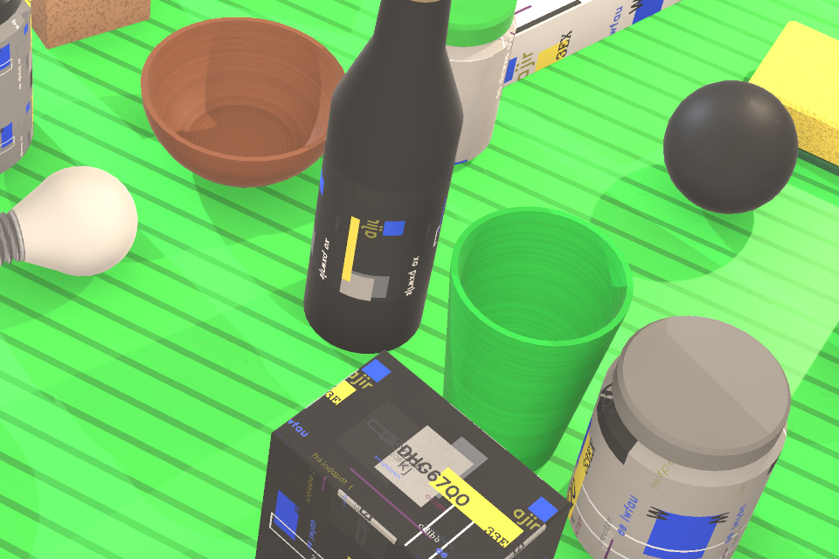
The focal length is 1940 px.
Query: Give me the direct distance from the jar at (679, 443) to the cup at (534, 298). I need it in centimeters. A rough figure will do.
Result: Straight line: 13 cm.
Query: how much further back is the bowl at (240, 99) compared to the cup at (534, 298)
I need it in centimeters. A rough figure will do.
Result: Approximately 14 cm.
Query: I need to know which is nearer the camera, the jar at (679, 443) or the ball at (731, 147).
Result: The jar is the nearer one.
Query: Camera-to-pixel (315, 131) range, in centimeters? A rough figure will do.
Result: I'd say 103 cm.
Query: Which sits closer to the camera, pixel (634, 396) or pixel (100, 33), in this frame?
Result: Pixel (634, 396) is nearer the lens.
